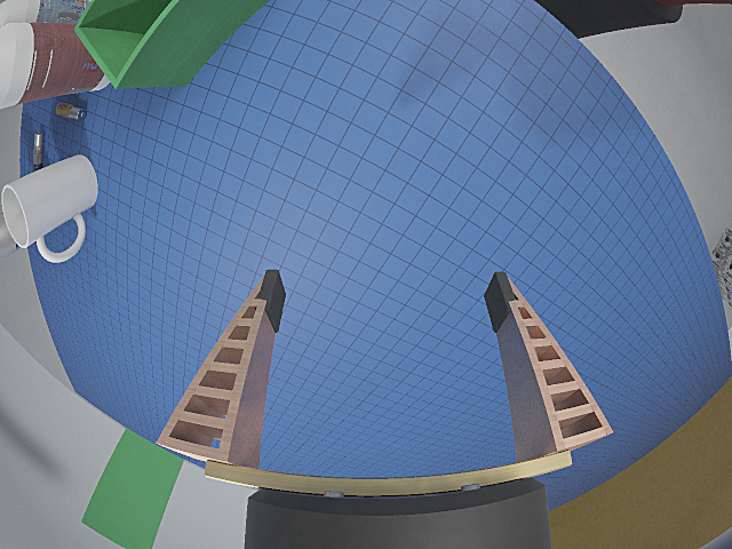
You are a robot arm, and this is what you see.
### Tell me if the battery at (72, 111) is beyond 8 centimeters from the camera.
Yes.

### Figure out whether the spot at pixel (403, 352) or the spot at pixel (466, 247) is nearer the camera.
The spot at pixel (466, 247).

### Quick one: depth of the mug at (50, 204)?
16.1 centimeters.

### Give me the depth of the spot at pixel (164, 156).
21.0 centimeters.

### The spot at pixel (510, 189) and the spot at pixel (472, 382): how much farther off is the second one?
12.0 centimeters.

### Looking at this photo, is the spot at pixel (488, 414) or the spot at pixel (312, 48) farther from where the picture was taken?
The spot at pixel (488, 414).

